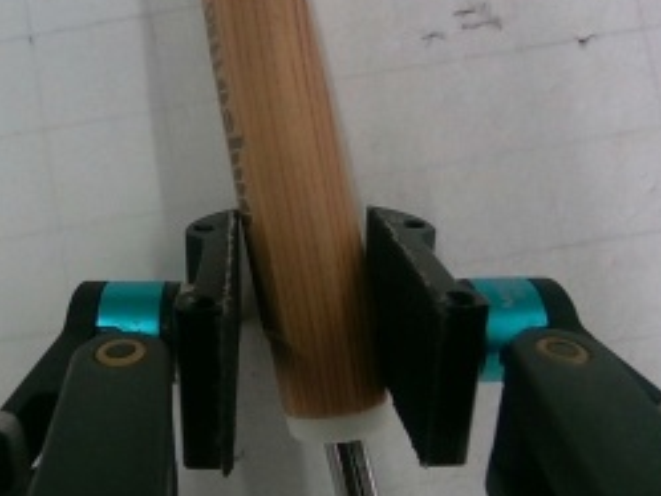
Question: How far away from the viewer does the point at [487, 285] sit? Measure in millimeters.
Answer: Maybe 81 mm.

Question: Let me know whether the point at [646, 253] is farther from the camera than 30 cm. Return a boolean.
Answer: false

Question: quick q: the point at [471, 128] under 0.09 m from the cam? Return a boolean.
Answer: false

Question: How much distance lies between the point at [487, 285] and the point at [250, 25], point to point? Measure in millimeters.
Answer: I'd say 55 mm.

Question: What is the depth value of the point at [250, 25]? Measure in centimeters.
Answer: That's 9.3 cm.

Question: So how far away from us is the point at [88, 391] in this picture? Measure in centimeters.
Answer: It's about 5.7 cm away.

